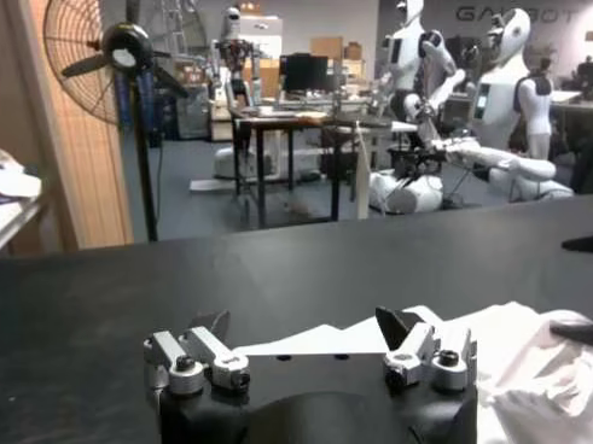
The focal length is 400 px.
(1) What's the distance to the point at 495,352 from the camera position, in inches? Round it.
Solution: 13 inches
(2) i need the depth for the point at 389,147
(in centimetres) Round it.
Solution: 398 centimetres
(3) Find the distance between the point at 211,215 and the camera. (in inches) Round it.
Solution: 118 inches
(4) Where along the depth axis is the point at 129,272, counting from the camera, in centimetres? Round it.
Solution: 50 centimetres
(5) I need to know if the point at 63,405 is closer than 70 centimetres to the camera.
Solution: yes
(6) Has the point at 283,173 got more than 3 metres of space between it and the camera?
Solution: yes
